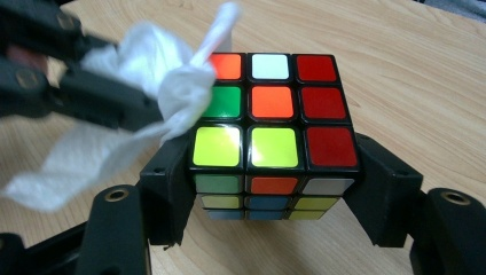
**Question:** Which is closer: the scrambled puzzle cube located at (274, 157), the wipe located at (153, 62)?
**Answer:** The scrambled puzzle cube is closer.

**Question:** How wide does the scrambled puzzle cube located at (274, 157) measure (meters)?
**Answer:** 0.048 m, roughly.

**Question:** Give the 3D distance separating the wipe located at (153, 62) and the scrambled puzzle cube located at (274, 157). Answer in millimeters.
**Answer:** I get 57 mm.

